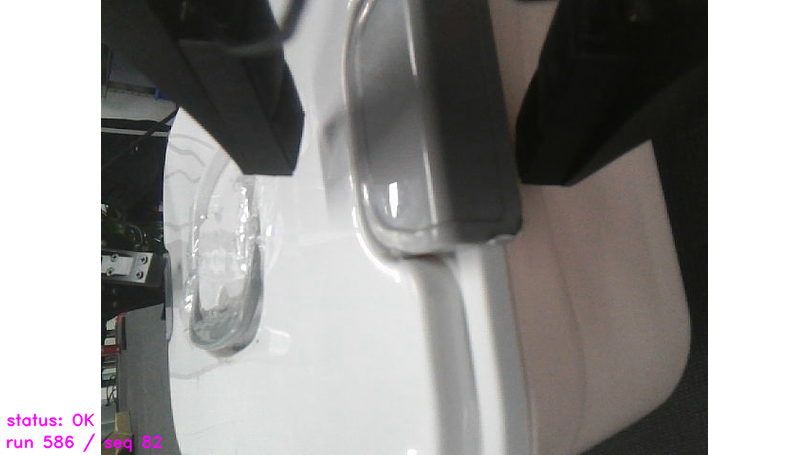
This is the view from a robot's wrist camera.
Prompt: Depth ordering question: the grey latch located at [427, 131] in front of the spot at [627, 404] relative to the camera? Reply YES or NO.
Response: YES

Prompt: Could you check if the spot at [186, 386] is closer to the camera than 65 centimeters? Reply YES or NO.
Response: YES

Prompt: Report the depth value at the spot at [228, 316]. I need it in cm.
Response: 19.1 centimeters

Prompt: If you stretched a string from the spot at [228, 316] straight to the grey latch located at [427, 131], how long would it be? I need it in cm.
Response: 13.4 centimeters

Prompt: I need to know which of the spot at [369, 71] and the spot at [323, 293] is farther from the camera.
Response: The spot at [323, 293]

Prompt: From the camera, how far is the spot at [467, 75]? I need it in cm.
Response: 10.0 centimeters

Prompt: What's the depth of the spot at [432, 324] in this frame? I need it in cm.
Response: 10.0 centimeters

